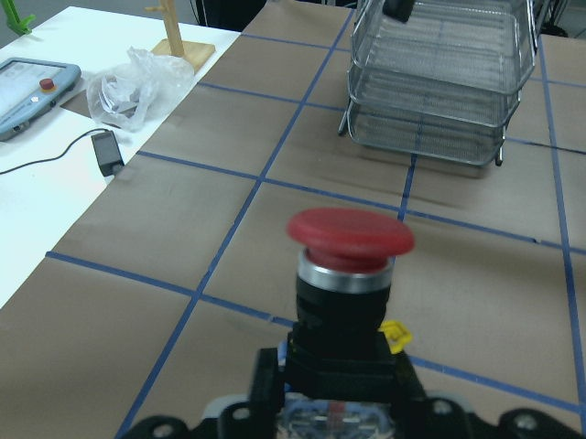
camera-to-point x=98, y=304 distance: 22.1 inches
farther from viewpoint point x=50, y=248 vs point x=569, y=46: point x=569, y=46
point x=165, y=139 camera range: 31.2 inches
camera depth of point x=319, y=176: 28.4 inches
